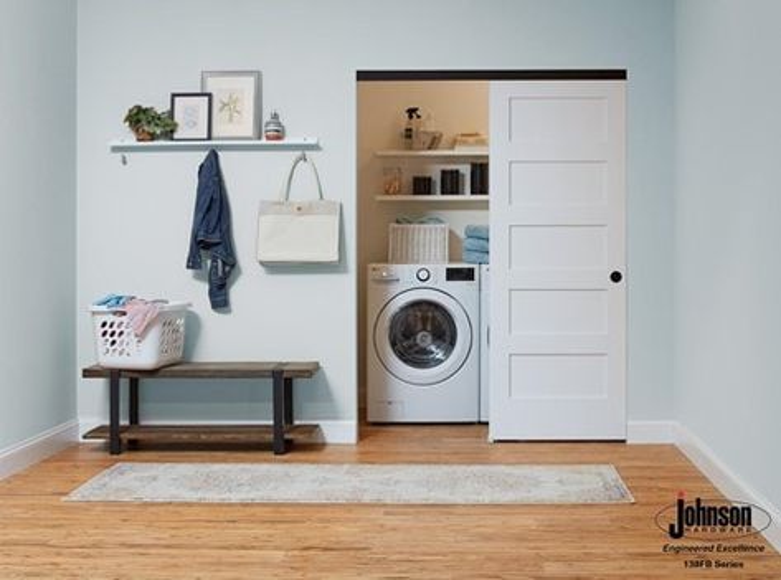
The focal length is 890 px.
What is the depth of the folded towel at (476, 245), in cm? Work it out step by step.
Edge pixels: (463, 243), (489, 246)
Actual size: about 15.2 cm
Apparent size = sqrt((489 - 463)^2 + (246 - 243)^2) = 26 px
Distance = focal length * actual size / apparent size = 890 * 15.2 / 26 = 520.3 cm
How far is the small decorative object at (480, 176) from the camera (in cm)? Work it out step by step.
Edge pixels: (479, 161), (479, 195)
Actual size: about 21.4 cm
Apparent size = 195 - 161 = 34 px
Distance = focal length * actual size / apparent size = 890 * 21.4 / 34 = 560.2 cm
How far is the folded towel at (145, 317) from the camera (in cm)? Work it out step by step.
Edge pixels: (123, 308), (162, 307)
Actual size: about 18.4 cm
Apparent size = sqrt((162 - 123)^2 + (308 - 307)^2) = 39 px
Distance = focal length * actual size / apparent size = 890 * 18.4 / 39 = 419.9 cm
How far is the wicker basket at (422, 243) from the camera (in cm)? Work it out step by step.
Edge pixels: (388, 243), (449, 243)
Actual size: about 38.2 cm
Apparent size = 449 - 388 = 61 px
Distance = focal length * actual size / apparent size = 890 * 38.2 / 61 = 557.3 cm
